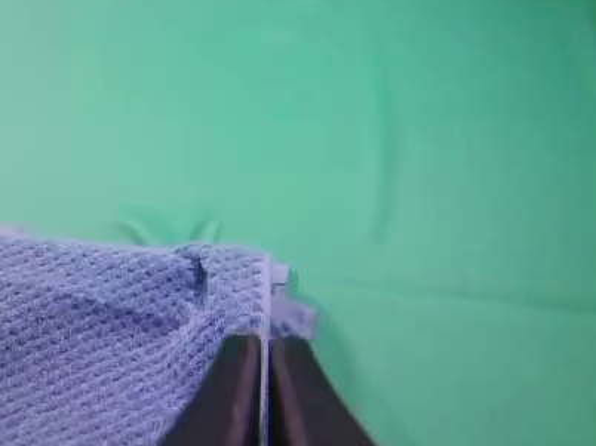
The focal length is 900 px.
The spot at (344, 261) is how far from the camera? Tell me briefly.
54.8 cm from the camera.
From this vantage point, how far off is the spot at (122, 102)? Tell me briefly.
Maybe 63.5 cm.
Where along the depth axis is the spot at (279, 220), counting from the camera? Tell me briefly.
Its depth is about 56.7 cm.
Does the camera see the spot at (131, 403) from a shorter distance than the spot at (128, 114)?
Yes
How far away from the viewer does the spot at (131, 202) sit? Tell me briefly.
It's roughly 58.0 cm from the lens.
